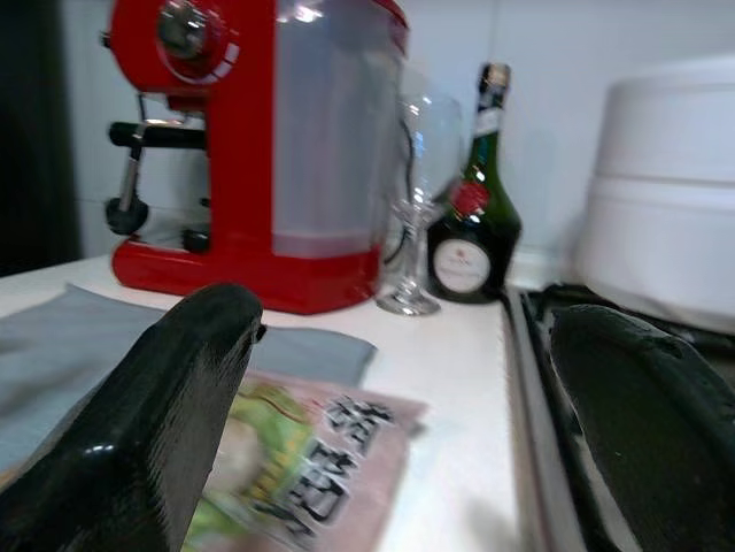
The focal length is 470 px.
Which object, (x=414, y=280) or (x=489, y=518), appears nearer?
(x=489, y=518)

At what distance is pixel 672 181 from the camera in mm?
313

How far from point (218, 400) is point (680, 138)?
1.133 ft

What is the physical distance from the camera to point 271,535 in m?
0.146

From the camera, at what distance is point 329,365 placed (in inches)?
12.08

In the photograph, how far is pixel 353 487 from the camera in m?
0.181

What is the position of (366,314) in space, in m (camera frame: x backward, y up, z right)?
(-0.430, -0.039, -0.001)

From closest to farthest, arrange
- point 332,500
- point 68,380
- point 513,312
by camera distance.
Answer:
1. point 332,500
2. point 68,380
3. point 513,312

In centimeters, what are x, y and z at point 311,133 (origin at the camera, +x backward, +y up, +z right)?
(-38.8, 11.6, -4.7)

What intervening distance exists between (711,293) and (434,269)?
0.237 meters

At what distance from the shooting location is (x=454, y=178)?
19.11 inches

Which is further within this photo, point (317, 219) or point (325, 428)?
point (317, 219)

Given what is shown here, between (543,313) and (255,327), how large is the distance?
36.6cm

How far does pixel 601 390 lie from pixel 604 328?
1.1cm

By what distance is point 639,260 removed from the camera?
330mm

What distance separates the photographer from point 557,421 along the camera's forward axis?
9.54 inches

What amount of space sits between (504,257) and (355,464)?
1.079ft

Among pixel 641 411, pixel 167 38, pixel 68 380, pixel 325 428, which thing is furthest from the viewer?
pixel 167 38

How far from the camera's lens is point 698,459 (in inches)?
2.43

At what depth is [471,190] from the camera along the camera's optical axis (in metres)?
0.463

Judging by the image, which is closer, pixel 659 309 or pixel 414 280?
pixel 659 309

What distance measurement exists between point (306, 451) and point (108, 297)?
0.320 metres

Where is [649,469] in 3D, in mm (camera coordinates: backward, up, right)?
(-72, -30, 44)
